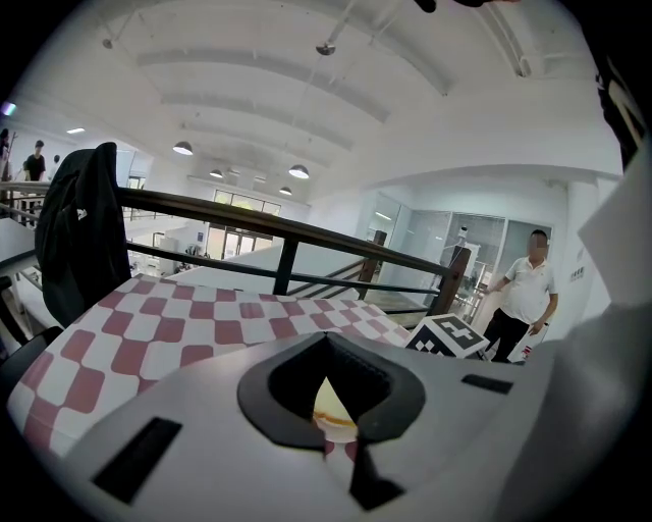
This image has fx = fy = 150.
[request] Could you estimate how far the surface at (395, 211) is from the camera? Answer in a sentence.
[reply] The surface at (395, 211) is at a depth of 371 cm.
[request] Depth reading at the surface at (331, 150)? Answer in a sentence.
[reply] The picture puts the surface at (331, 150) at a depth of 370 cm.
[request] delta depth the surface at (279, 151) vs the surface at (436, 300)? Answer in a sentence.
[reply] From the camera, the surface at (279, 151) is more distant than the surface at (436, 300) by 280 cm.
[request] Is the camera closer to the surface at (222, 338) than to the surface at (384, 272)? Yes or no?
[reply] yes
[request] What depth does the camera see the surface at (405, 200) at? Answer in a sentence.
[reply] The camera's distance to the surface at (405, 200) comes out to 354 cm.
